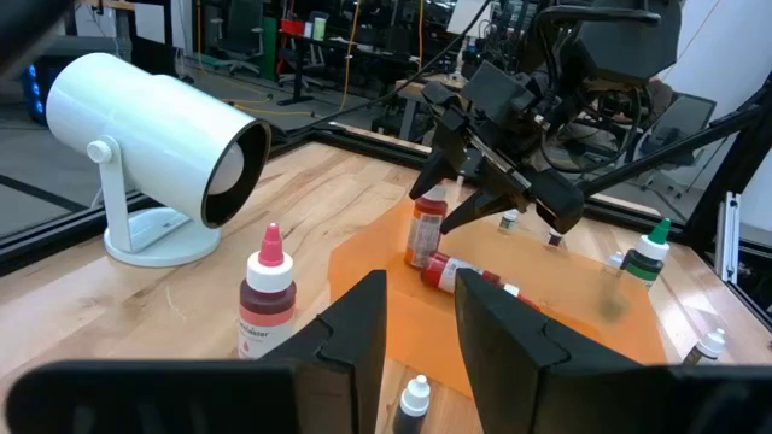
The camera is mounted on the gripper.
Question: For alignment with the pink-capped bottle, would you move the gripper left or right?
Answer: left

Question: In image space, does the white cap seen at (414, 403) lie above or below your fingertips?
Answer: below

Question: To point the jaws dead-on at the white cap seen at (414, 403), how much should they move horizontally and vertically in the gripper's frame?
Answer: 0.005 metres right, 0.132 metres down

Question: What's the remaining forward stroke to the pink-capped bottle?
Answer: approx. 0.107 metres

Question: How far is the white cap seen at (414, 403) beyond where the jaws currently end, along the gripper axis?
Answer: approx. 0.091 metres

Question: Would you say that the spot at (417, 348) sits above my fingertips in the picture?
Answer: no

